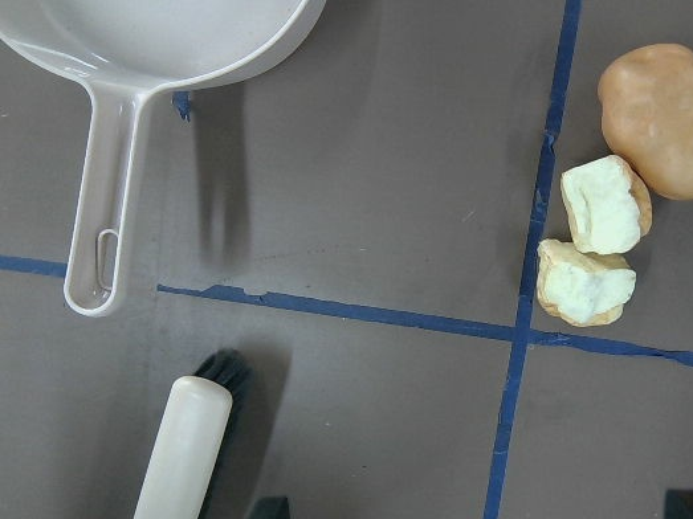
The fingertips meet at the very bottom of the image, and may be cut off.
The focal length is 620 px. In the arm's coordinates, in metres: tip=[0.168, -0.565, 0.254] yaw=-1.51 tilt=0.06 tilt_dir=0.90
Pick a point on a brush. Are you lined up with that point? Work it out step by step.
Brush: pixel (204, 401)
Spot straight below the gripper: (461, 343)
Error right in the picture ≈ -0.168 m
Error up in the picture ≈ -0.033 m
Picture right, in the arm's axes = (cos(yaw), sin(yaw)) = (cos(-1.51), sin(-1.51)) = (0.061, -0.998)
Picture up, in the arm's axes = (-sin(yaw), cos(yaw)) = (0.998, 0.061)
Move = error right × picture right + error up × picture up = -0.168 × (0.061, -0.998) + (-0.033) × (0.998, 0.061) = (-0.043, 0.166) m
Goal = tip + move = (0.168, -0.565) + (-0.043, 0.166) = (0.125, -0.399) m
Distance to move = √((-0.043)² + 0.166²) = 0.171 m
Lined up (within 0.02 m)? 0.171 ≥ 0.02, so no
